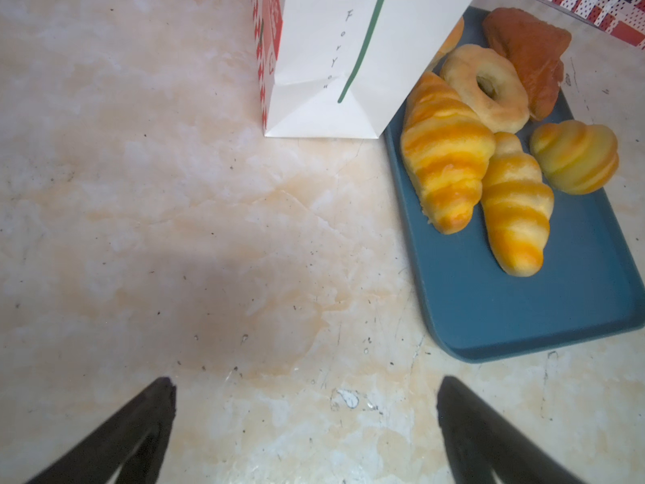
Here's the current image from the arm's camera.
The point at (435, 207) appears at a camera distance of 9 in.
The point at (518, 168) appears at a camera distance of 10 in.
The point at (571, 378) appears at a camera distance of 10 in.
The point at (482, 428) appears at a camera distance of 3 in.
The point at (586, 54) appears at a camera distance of 18 in.
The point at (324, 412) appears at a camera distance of 7 in.
